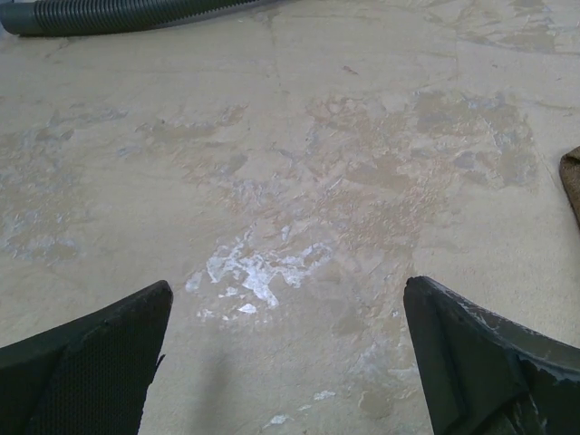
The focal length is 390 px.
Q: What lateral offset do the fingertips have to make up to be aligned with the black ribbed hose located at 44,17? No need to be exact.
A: 8 inches to the left
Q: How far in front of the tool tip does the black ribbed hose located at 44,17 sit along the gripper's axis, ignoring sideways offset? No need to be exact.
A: Approx. 9 inches
